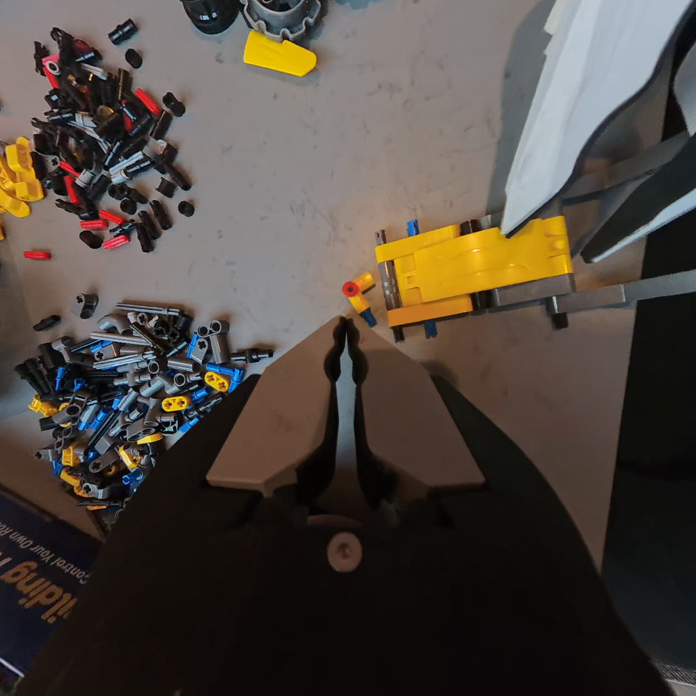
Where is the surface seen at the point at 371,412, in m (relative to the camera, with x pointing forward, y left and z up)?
(0.082, -0.007, -0.018)

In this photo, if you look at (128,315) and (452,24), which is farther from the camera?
(128,315)

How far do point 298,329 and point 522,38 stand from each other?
0.555 feet

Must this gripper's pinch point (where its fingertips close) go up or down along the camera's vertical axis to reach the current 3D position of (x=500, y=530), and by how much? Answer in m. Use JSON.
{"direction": "down", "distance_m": 0.050}

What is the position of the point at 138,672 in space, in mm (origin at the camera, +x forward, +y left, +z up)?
(38, 27, -43)

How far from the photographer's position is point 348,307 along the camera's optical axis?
0.506ft

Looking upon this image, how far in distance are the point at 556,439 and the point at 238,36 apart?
0.26m

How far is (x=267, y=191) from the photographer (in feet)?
0.52

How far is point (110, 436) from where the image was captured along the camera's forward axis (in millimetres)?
179

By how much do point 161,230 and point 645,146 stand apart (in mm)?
241

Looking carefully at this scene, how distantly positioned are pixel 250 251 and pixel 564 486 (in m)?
0.20

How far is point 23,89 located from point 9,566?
28.0 centimetres

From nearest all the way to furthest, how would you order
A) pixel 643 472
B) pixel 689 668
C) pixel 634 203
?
pixel 634 203
pixel 643 472
pixel 689 668

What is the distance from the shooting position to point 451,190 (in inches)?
5.56

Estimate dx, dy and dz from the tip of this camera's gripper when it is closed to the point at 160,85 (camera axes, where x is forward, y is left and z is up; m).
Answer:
(0.011, 0.105, 0.132)

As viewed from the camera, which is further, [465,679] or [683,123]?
[683,123]

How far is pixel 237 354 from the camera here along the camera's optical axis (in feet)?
0.53

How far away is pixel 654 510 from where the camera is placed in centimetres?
23.3

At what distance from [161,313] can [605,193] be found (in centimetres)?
23.0

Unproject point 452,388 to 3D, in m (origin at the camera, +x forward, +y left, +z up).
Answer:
(0.090, -0.032, -0.012)

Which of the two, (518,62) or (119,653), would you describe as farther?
(518,62)

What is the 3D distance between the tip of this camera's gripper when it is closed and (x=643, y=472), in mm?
274

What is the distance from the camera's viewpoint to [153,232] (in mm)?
167

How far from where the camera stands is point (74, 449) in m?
0.18

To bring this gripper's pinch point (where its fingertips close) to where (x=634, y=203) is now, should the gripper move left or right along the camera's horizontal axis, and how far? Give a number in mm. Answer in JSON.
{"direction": "right", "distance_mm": 98}

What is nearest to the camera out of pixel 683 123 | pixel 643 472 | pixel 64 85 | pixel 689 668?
pixel 683 123

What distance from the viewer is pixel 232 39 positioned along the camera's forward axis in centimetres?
15.5
